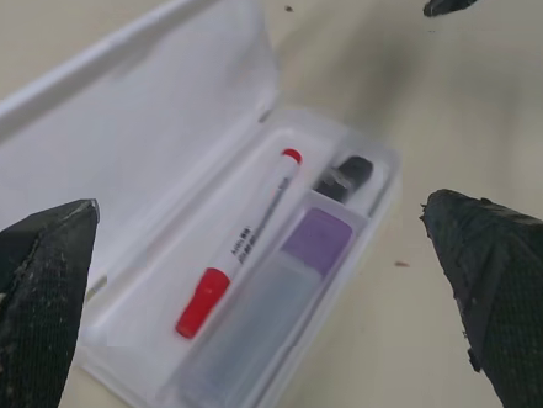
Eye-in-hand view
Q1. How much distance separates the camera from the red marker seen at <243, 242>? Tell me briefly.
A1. Roughly 9.9in from the viewpoint.

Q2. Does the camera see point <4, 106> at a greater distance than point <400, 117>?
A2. No.

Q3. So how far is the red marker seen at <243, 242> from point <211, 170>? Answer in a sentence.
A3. My estimate is 1.9in.

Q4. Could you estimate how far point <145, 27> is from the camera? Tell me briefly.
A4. Around 8.3in.

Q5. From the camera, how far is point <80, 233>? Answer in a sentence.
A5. The camera is 3.6in from point <80, 233>.

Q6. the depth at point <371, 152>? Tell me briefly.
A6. Roughly 12.6in from the viewpoint.

